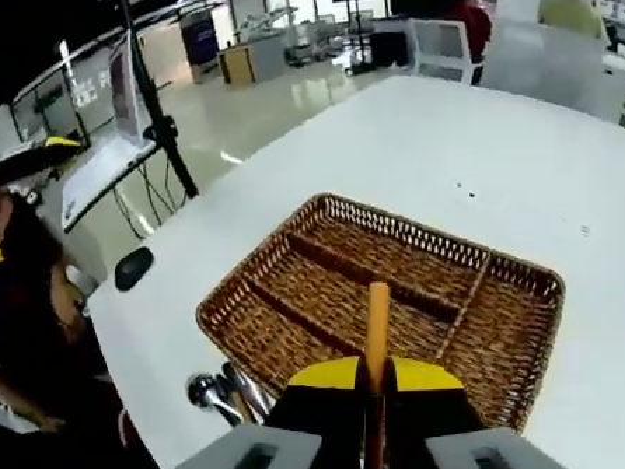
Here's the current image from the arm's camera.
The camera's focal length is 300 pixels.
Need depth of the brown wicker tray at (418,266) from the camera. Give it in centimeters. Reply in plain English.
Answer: Close to 35.3 centimetres.
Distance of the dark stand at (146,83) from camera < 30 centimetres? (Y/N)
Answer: N
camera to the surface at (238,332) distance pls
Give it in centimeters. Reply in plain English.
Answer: About 35.3 centimetres from the camera.
